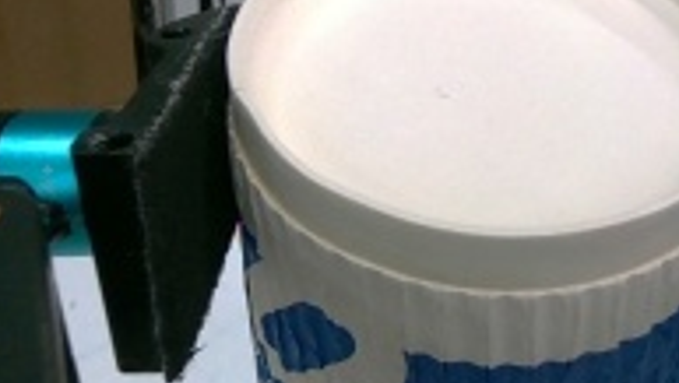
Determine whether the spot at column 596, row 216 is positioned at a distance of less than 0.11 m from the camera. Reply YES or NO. YES
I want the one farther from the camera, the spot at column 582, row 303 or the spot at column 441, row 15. spot at column 441, row 15
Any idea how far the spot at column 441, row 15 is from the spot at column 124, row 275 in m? 0.052
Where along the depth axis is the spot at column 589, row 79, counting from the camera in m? 0.094
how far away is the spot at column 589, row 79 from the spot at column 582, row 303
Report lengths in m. 0.031
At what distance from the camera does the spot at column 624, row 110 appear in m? 0.090
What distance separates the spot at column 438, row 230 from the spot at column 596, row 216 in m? 0.018
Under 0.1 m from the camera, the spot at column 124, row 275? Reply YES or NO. YES
